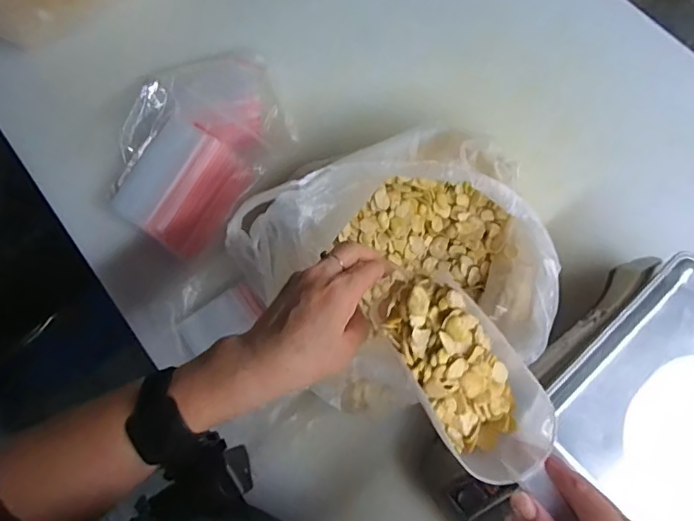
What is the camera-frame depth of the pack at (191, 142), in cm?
59.2
